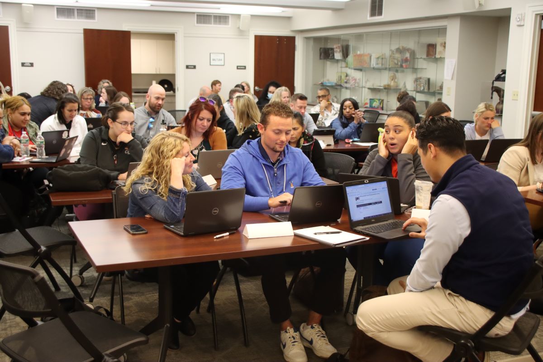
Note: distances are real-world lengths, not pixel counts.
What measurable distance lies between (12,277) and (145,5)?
33.3 feet

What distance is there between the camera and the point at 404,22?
8.90 m

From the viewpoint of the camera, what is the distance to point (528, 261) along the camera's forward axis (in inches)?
81.9

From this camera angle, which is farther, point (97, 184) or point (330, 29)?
point (330, 29)

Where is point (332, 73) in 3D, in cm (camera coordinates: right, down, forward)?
(125, -220, 1132)

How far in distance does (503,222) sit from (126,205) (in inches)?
86.6

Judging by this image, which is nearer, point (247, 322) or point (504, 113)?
point (247, 322)

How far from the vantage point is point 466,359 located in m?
2.28

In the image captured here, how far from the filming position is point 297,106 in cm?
699

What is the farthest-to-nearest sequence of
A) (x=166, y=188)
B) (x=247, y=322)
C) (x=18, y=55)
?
(x=18, y=55) → (x=247, y=322) → (x=166, y=188)

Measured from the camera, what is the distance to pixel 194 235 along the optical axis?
102 inches

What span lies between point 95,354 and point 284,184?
5.50 feet

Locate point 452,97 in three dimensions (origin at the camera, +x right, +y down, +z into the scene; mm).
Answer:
(2657, -1227, 8078)

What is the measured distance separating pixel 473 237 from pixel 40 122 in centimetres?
562

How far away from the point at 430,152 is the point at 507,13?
20.2 ft

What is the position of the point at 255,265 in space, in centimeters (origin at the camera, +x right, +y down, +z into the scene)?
(-9, 46, 297)

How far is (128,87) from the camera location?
11.4 meters

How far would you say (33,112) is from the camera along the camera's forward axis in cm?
632

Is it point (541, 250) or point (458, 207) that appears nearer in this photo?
point (458, 207)

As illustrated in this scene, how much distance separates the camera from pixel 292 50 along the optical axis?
12.4 metres

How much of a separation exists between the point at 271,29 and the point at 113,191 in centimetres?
943

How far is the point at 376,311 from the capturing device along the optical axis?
2266 millimetres

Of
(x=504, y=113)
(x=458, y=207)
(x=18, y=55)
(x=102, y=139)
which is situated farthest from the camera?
(x=18, y=55)
